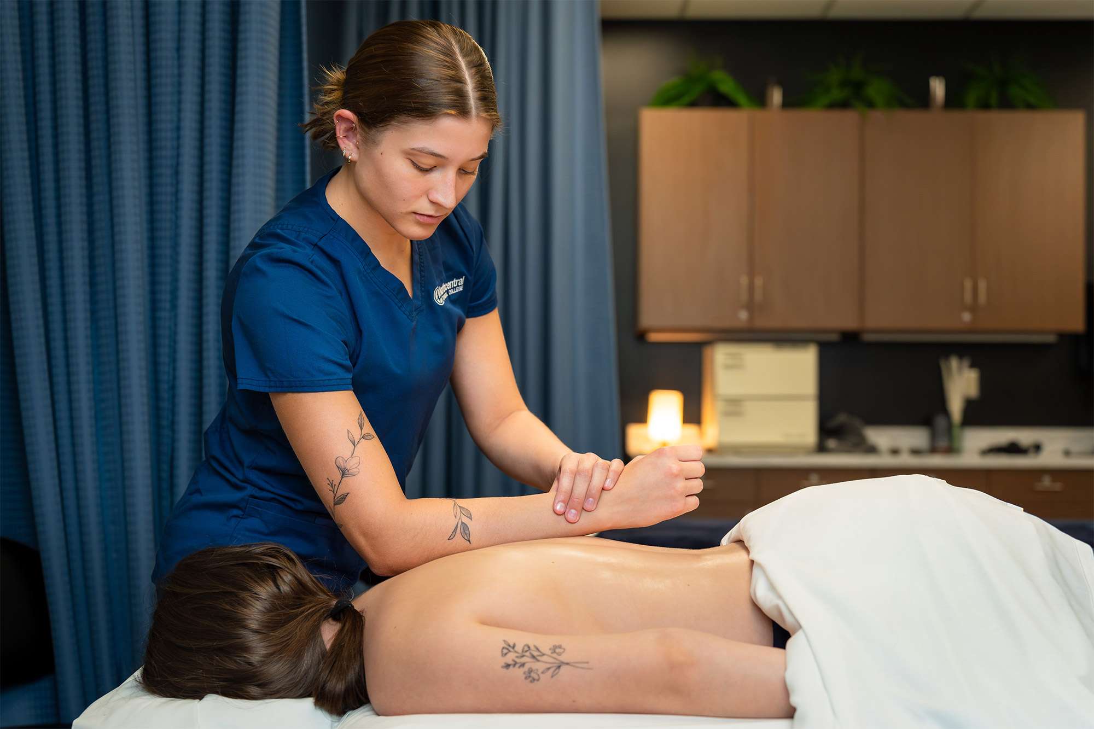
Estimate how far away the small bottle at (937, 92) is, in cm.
397.1
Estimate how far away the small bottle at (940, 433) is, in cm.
401.2
